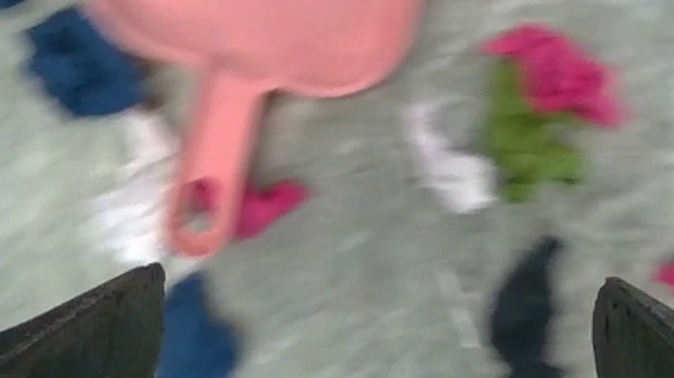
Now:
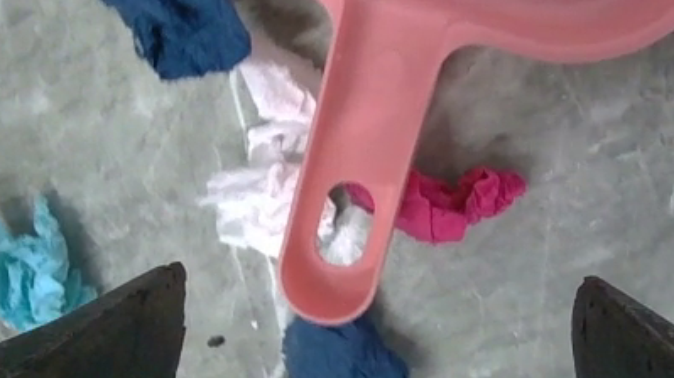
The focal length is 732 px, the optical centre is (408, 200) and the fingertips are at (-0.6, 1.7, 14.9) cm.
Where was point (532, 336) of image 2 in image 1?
[318, 308]
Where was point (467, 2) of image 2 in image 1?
[273, 63]
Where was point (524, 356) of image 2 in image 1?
[314, 325]
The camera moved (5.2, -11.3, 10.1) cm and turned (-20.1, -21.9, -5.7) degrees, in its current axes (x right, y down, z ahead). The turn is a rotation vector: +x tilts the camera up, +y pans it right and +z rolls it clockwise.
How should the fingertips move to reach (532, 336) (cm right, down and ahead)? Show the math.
Same point in image 1: (318, 308)
Lens distortion: small
With the camera's turn undone = (318, 308) rotated by (20.1, 21.9, 5.7) degrees = (608, 50)
Disparity in y = 50 - 336 = -286 px
Pixels from centre = 50 - 200 = -150 px
Depth = (focal length × move down - pixels from centre × move ahead) / disparity = (732 × (-11.3) - (-150) × 10.1) / (-286) = (-8271.6 - (-1515)) / (-286) = -6756.6 / (-286) = 23.6 cm
Right of the camera = (x - centre x) × depth / focal length = (532 - 408) × 23.6 / 732 = 4.0 cm
Down from the camera = (y - centre y) × depth / focal length = (336 - 200) × 23.6 / 732 = 4.4 cm
Offset = (right, down, depth) - fingertips = (4.0, 4.4, 23.6) - (-0.6, 1.7, 14.9) = (4.6, 2.7, 8.7) cm
Is that point where the fingertips would close? no
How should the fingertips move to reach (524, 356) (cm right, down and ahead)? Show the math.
Same point in image 1: (314, 325)
Lens distortion: small
With the camera's turn undone = (314, 325) rotated by (20.1, 21.9, 5.7) degrees = (602, 67)
Disparity in y = 67 - 356 = -289 px
Pixels from centre = 67 - 200 = -133 px
Depth = (focal length × move down - pixels from centre × move ahead) / disparity = (732 × (-11.3) - (-133) × 10.1) / (-289) = (-8271.6 - (-1343.3)) / (-289) = -6928.3 / (-289) = 24.0 cm
Right of the camera = (x - centre x) × depth / focal length = (524 - 408) × 24.0 / 732 = 3.8 cm
Down from the camera = (y - centre y) × depth / focal length = (356 - 200) × 24.0 / 732 = 5.1 cm
Offset = (right, down, depth) - fingertips = (3.8, 5.1, 24.0) - (-0.6, 1.7, 14.9) = (4.4, 3.4, 9.1) cm
Is that point where the fingertips would close? no
